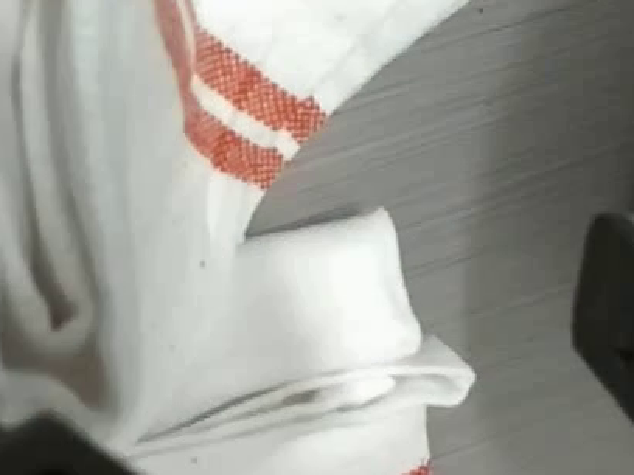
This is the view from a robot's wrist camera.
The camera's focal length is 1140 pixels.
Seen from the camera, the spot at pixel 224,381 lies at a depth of 0.291 metres.
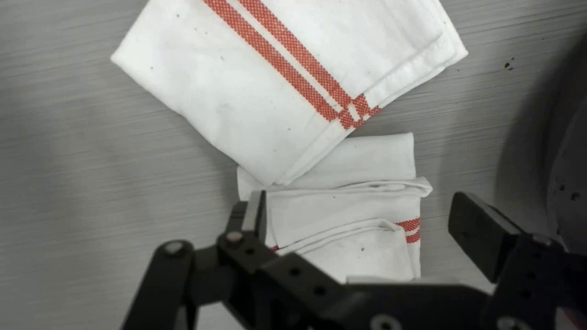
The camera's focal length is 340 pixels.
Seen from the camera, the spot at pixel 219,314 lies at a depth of 0.382 metres.
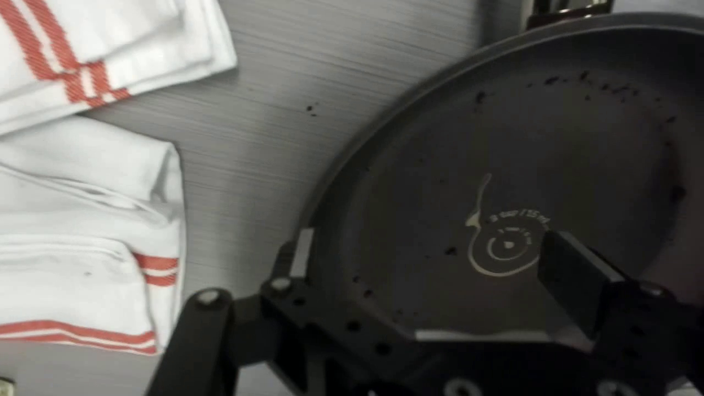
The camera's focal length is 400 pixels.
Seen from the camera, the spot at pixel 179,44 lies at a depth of 0.204 metres.
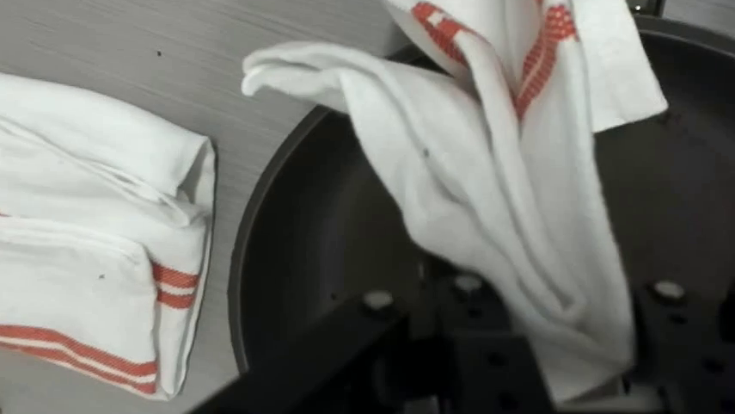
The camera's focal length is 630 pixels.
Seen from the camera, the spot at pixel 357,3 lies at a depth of 0.304 metres.
